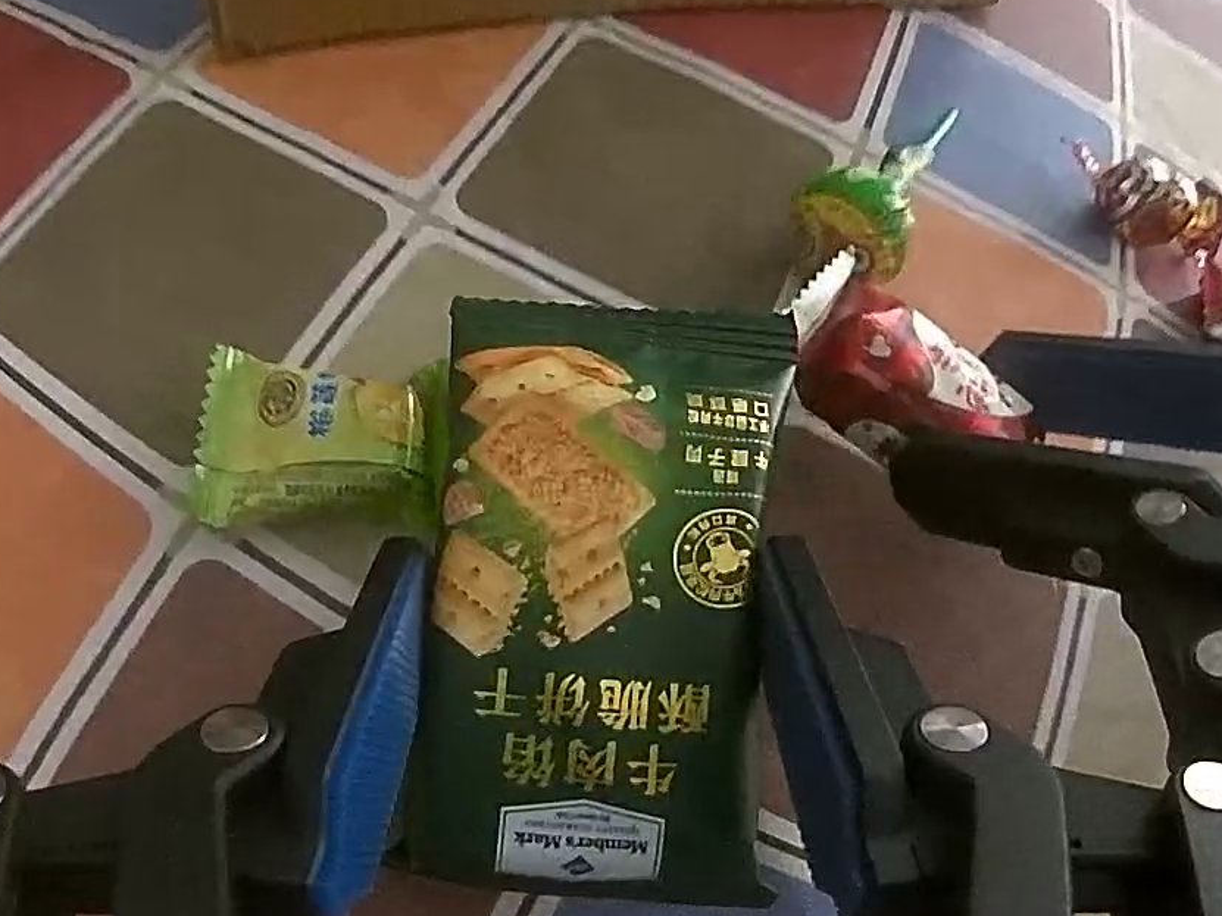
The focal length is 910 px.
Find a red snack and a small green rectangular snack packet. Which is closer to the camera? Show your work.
Red snack: at (883, 369), depth ≈ 14.0 cm
Small green rectangular snack packet: at (588, 655), depth ≈ 11.1 cm
Depths: 11.1 < 14.0
Answer: small green rectangular snack packet
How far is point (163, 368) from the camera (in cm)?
15.2
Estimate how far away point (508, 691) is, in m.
0.108
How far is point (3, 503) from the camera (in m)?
0.133
